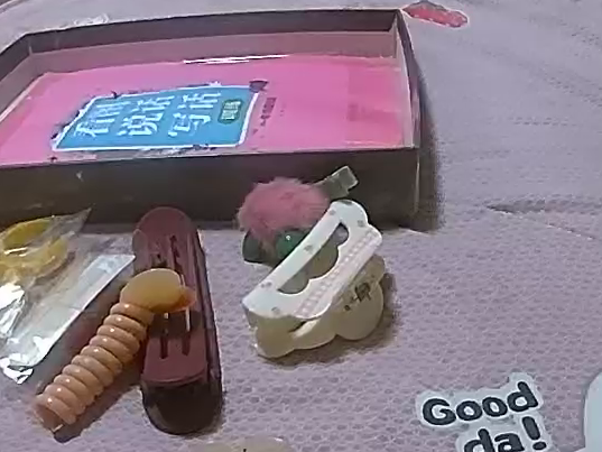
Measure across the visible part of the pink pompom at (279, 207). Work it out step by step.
Physical size ≈ 3.9 cm
Edges: (238, 222), (320, 193)
Size in the image = √((320 - 238)² + (222 - 193)²) = 87 px
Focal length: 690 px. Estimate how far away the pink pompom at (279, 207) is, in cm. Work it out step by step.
Distance from the camera = focal length · physical size / size in the image = 690 · 3.9 / 87 = 30.9 cm
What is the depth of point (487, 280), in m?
0.293
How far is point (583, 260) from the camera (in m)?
0.295
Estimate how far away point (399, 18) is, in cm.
45.9
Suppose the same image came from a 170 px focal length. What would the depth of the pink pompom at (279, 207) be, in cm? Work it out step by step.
Distance from the camera = focal length · physical size / size in the image = 170 · 3.9 / 87 = 7.6 cm
